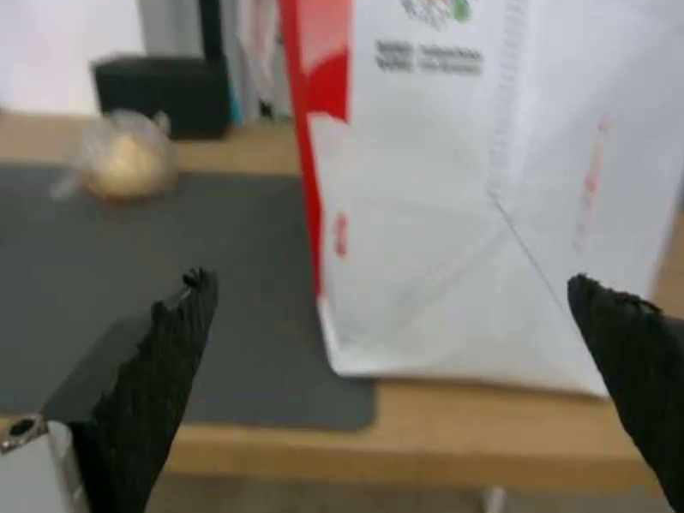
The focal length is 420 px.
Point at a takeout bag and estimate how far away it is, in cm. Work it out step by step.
Position in the image: (498, 128)
Edges: (305, 186), (681, 186)
Size in the image = 681 − 305 = 376 px
Actual size ≈ 23.3 cm
Depth = focal length × actual size ÷ size in the image = 420 × 23.3 ÷ 376 = 26.0 cm
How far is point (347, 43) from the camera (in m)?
0.238
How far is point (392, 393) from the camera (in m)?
0.300
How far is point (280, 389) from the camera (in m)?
0.300
